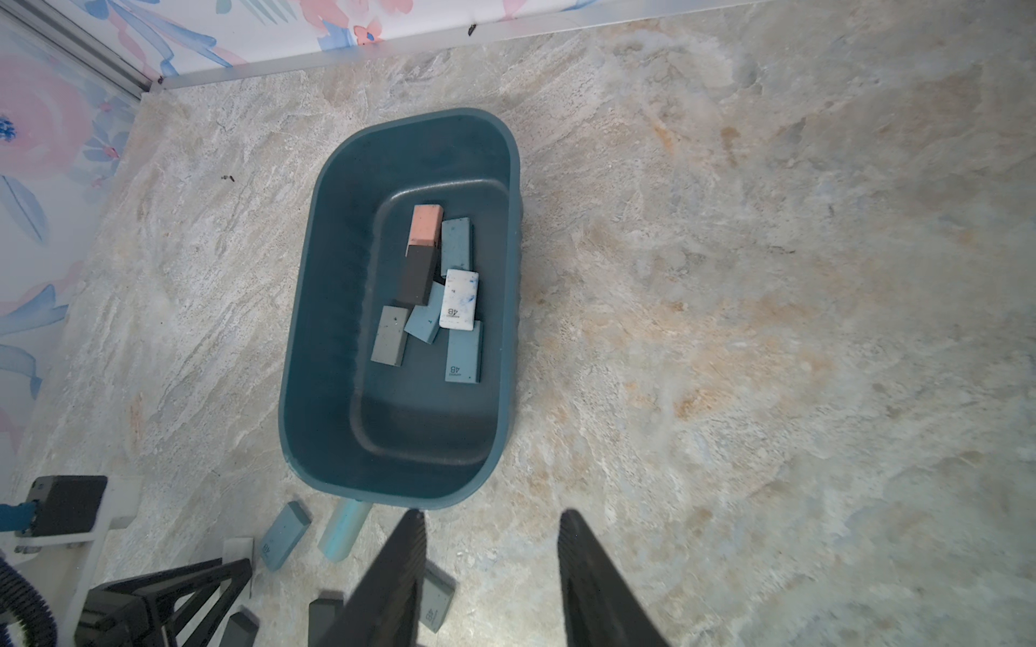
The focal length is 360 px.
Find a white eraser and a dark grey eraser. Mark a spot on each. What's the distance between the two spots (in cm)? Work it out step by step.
White eraser: pixel (462, 281), depth ≈ 28.0 cm
Dark grey eraser: pixel (325, 607), depth ≈ 27.0 cm
Difference in the image plane ≈ 24.9 cm
Depth difference = 28.0 − 27.0 = 1.0 cm
Straight-line distance = √(difference in the image plane² + depth difference²) = √(24.9² + 1.0²) = 24.9 cm
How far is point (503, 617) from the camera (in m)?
0.241
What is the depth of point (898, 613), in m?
0.186
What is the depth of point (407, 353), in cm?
29.9
